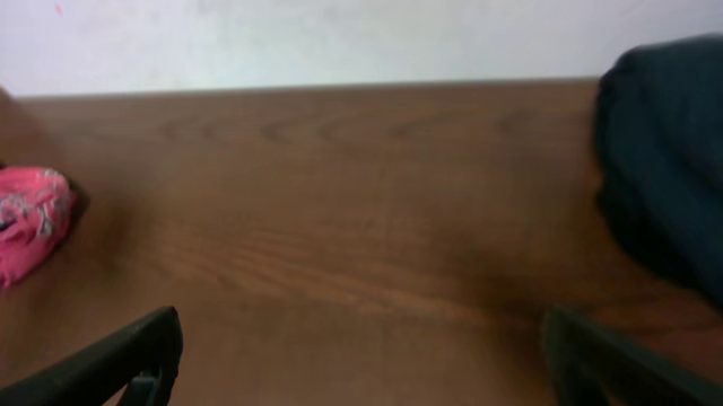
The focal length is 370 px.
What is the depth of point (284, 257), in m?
0.406
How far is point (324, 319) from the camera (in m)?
0.352
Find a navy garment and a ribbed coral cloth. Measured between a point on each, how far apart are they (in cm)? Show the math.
Navy garment: at (659, 117), depth ≈ 29.5 cm
Ribbed coral cloth: at (36, 193), depth ≈ 51.2 cm
Offset in the image plane ≈ 70.0 cm
Depth offset = 51.2 - 29.5 = 21.7 cm
Straight-line distance = √(offset in the image plane² + depth offset²) = √(70.0² + 21.7²) = 73.3 cm
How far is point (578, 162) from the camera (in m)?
0.399
